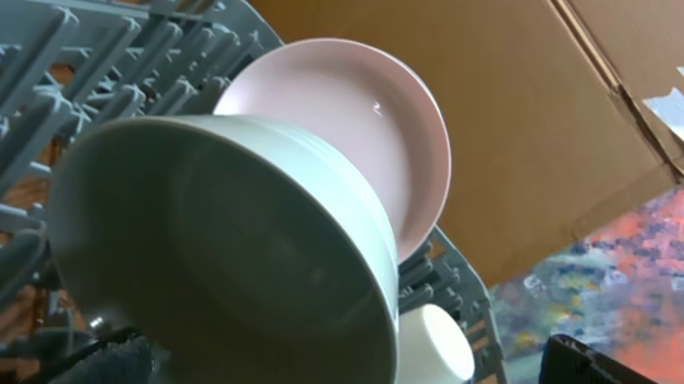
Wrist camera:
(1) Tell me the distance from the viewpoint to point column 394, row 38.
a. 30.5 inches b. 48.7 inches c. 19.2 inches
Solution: a. 30.5 inches
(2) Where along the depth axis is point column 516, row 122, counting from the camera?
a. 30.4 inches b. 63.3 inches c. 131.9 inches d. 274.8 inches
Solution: a. 30.4 inches
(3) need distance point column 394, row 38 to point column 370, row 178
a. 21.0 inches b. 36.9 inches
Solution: a. 21.0 inches
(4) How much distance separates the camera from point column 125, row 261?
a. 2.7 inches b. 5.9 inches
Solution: b. 5.9 inches
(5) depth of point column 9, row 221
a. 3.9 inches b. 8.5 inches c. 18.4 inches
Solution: b. 8.5 inches
